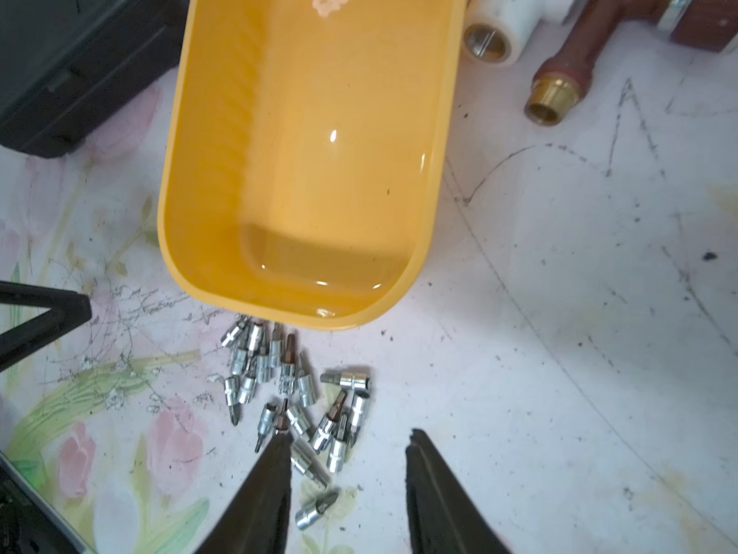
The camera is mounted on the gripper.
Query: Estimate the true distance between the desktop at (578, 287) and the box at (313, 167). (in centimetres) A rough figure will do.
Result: Roughly 18 centimetres.
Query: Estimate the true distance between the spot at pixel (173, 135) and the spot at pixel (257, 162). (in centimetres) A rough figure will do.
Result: Roughly 6 centimetres.
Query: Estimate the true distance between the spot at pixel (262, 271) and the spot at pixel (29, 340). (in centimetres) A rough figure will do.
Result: Roughly 13 centimetres.
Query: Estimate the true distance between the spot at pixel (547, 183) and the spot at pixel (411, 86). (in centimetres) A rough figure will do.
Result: Roughly 10 centimetres.
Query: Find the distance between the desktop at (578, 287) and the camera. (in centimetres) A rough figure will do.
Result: It's about 18 centimetres away.
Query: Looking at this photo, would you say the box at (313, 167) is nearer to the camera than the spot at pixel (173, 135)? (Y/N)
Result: N
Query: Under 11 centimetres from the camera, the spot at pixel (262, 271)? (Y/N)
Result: N
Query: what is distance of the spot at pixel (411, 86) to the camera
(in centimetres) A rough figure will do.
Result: Its depth is about 20 centimetres.
